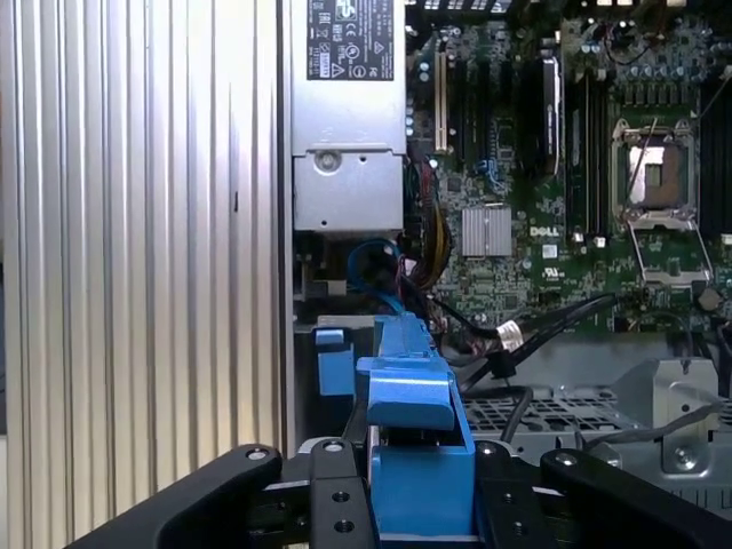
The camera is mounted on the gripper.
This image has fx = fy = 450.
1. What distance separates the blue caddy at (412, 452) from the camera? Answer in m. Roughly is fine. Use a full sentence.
From the viewpoint of this photo, the blue caddy at (412, 452) is 0.11 metres away.
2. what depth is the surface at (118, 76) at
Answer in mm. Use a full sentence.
The depth of the surface at (118, 76) is 420 millimetres.
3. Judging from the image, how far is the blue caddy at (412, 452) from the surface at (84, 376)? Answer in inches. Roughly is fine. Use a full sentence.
From the blue caddy at (412, 452) to the surface at (84, 376) it is 17 inches.
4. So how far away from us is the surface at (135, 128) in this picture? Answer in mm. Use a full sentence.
The distance from the camera to the surface at (135, 128) is 421 millimetres.
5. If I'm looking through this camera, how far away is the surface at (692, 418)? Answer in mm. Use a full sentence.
In camera coordinates, the surface at (692, 418) has a depth of 293 millimetres.
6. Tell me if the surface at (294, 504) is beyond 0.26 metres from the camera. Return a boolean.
False
